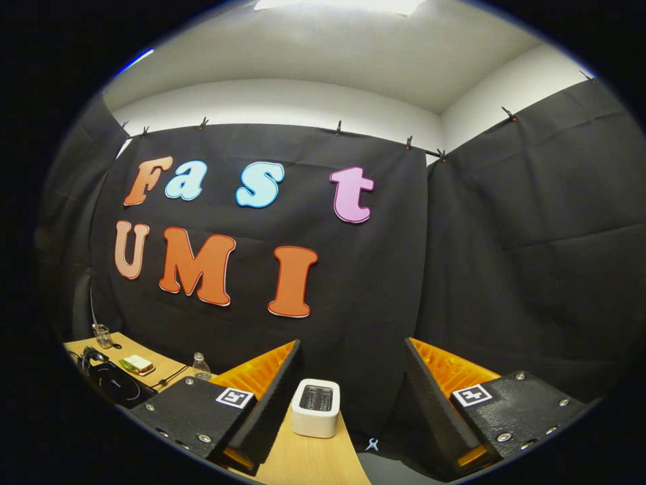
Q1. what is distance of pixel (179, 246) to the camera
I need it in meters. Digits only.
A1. 0.758

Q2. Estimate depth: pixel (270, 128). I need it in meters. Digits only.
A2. 0.975

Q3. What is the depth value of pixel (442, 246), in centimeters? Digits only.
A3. 82.4

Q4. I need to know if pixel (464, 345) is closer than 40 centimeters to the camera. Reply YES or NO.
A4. NO.

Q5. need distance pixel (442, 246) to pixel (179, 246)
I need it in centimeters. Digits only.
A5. 111.7

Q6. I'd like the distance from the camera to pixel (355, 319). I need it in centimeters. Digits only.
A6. 76.5

